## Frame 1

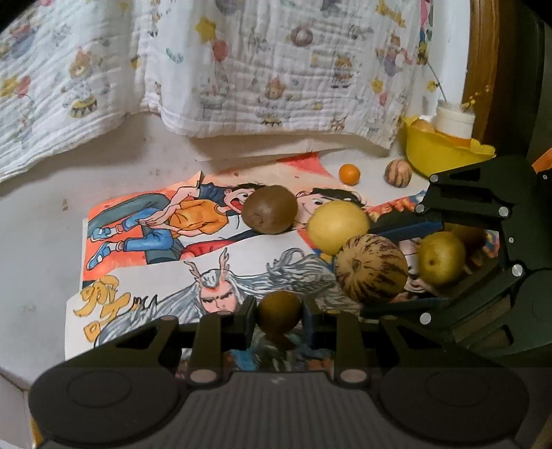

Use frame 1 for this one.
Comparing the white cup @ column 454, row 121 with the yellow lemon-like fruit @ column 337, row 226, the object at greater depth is the white cup.
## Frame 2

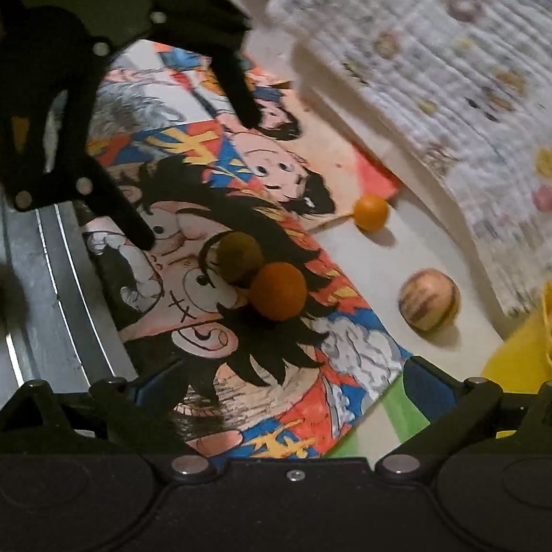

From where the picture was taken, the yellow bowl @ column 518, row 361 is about 21 cm away.
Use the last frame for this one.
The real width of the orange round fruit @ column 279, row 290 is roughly 3 cm.
